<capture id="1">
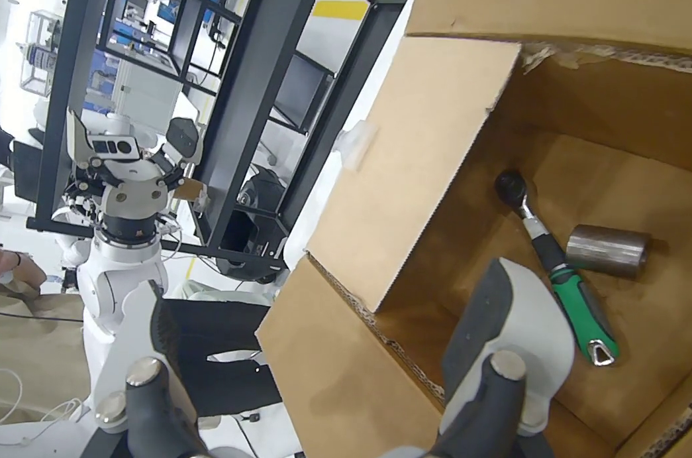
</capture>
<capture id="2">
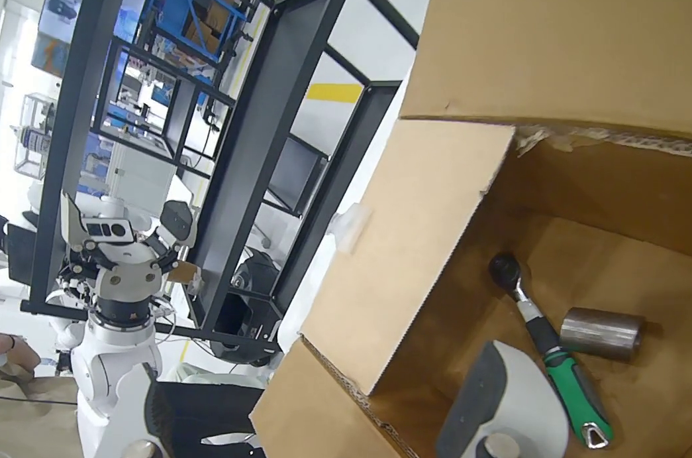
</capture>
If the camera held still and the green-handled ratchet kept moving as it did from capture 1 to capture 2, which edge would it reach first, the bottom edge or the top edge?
the bottom edge
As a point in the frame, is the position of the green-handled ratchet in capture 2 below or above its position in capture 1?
below
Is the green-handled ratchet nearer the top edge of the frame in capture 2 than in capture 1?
no
